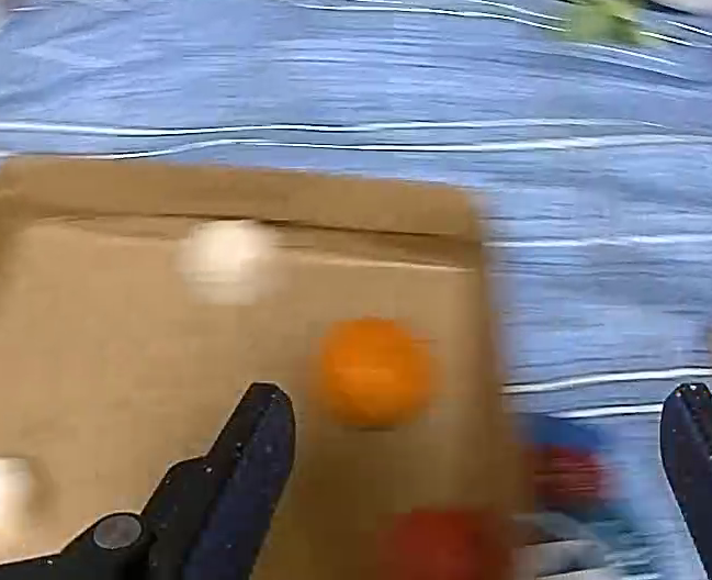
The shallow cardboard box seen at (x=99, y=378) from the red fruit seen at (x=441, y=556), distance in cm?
That's roughly 13.5 centimeters.
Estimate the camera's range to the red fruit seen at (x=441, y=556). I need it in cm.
Approximately 17.5 centimeters.
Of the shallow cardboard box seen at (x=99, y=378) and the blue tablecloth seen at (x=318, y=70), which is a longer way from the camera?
I'd go with the blue tablecloth.
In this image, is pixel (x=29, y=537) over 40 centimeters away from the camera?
no
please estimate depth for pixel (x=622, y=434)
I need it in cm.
Close to 22.4 centimeters.
